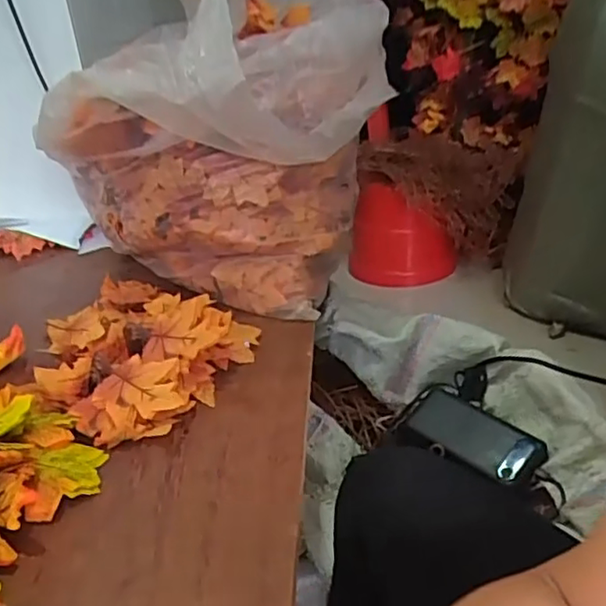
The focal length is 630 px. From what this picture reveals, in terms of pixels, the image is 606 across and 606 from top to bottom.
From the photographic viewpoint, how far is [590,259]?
1.46 m

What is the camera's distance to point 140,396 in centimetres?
59.2

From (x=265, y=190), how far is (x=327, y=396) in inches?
11.31

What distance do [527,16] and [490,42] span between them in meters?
0.11

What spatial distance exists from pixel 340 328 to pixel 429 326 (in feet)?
0.40

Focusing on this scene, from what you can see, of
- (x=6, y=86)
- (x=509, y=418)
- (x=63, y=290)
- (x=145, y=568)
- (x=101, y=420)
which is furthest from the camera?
(x=6, y=86)

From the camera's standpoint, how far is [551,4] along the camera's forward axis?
5.903 feet

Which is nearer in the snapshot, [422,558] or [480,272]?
[422,558]

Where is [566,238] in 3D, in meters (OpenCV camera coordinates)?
(0.577, -0.139, 1.438)

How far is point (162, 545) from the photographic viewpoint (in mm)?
453

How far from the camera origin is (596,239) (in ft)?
4.67

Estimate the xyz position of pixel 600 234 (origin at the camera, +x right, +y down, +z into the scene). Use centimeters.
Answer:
(63.8, -14.5, 141.7)

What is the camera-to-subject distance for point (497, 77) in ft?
6.08

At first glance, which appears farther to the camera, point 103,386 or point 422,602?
point 103,386

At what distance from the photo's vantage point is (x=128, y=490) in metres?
0.52

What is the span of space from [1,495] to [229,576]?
20.1cm

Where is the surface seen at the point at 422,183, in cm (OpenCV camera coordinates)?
(32.8, -32.8, 178.8)

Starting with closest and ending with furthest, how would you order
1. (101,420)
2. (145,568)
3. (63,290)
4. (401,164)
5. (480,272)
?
(145,568)
(101,420)
(63,290)
(401,164)
(480,272)

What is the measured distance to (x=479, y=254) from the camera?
1.98 m

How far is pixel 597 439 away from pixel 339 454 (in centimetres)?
27.8

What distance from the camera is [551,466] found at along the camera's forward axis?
700 mm

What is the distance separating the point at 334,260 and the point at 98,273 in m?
0.42

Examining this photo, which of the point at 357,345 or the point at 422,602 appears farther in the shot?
the point at 357,345
